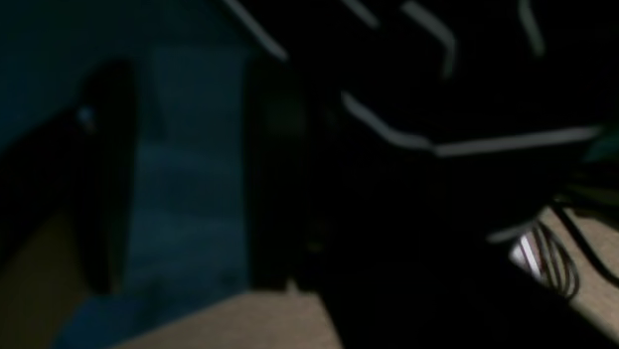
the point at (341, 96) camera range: 17.5 centimeters
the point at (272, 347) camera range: 105.0 centimeters
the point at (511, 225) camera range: 17.6 centimeters
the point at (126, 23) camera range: 17.1 centimeters
